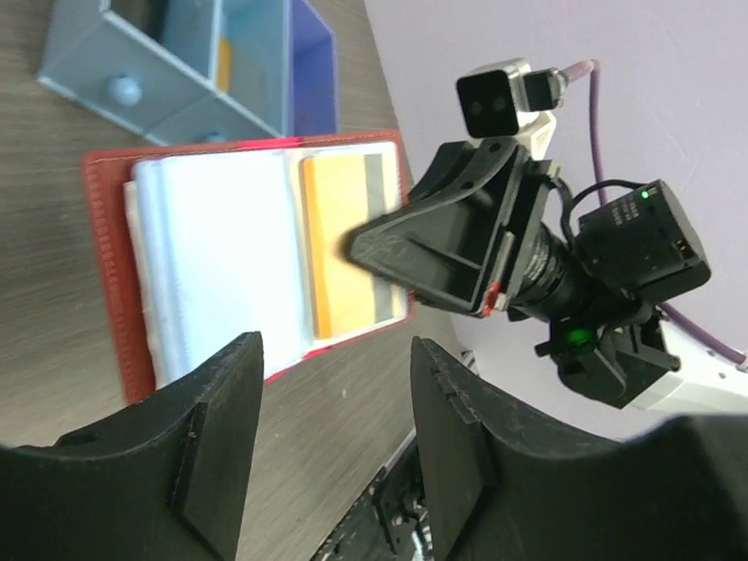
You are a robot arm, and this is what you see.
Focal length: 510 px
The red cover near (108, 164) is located 101 millimetres from the end effector's fingertips.
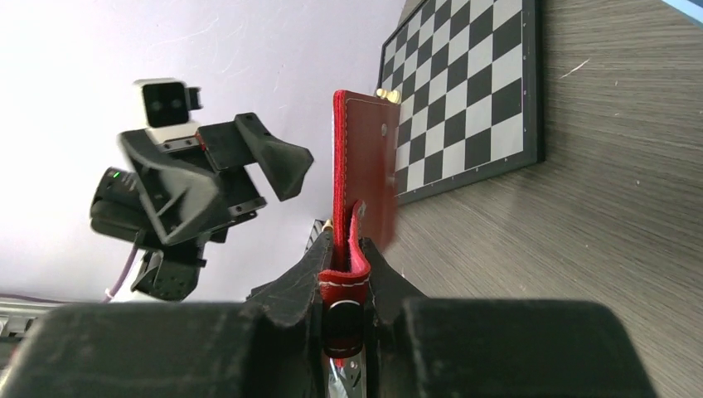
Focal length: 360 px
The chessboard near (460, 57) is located 341 millimetres from the end effector's fingertips.
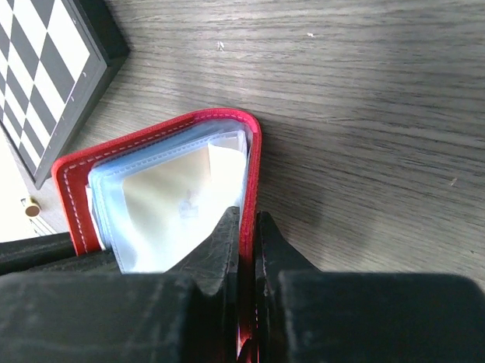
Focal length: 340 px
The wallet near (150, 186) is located 44 millimetres from the end effector's fingertips.
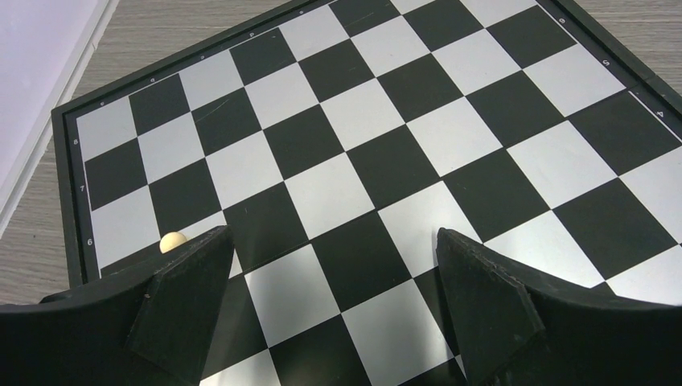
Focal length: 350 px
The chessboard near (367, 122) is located 72 millimetres from the end effector's fingertips.
